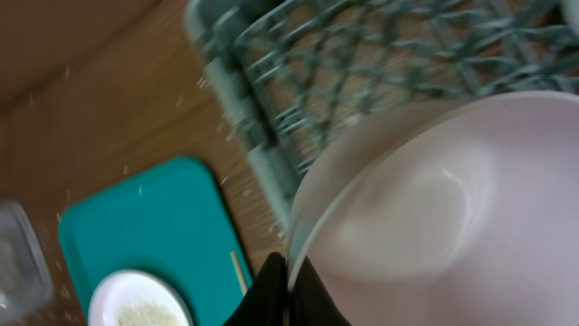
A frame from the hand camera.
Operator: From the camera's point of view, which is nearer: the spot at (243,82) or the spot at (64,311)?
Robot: the spot at (243,82)
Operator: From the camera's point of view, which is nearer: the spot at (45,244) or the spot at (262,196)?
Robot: the spot at (262,196)
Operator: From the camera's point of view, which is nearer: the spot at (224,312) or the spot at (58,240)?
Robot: the spot at (224,312)
